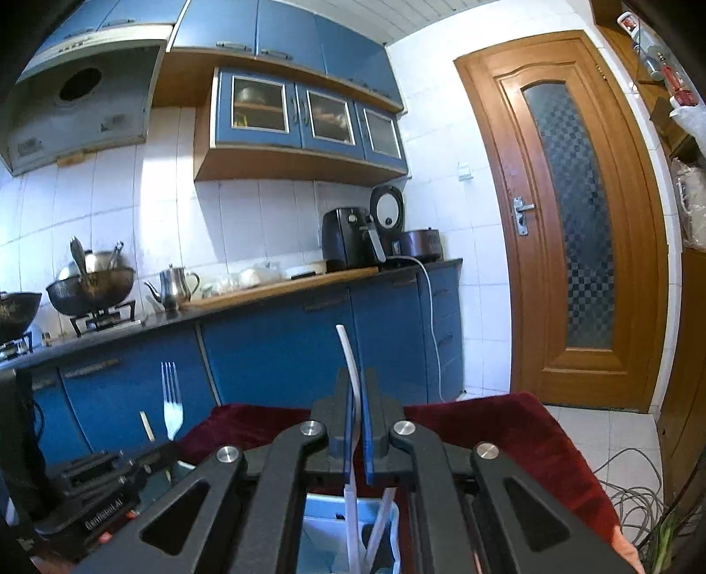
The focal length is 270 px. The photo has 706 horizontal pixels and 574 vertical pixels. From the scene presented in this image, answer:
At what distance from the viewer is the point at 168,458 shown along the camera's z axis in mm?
144

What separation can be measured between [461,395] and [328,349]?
1.04 m

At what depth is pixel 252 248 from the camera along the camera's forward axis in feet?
3.72

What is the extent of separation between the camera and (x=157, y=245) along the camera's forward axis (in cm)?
84.0

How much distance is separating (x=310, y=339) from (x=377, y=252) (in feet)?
1.63

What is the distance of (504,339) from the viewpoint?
124.7 centimetres

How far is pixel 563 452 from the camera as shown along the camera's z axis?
0.20 m

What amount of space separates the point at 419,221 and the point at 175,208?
1.26 metres

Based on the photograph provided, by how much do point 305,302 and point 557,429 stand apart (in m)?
0.65

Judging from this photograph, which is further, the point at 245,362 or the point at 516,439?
the point at 245,362

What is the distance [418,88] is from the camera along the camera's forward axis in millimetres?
1200

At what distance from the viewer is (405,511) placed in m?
0.21

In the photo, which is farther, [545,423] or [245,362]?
[245,362]

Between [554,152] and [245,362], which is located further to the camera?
[554,152]

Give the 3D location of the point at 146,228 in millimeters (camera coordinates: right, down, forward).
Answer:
(-818, -309, 802)

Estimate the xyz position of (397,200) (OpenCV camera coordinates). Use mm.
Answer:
(251, -607, 1452)

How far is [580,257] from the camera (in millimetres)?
871

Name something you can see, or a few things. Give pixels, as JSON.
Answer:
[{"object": "white plastic utensil", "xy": [349, 358]}]
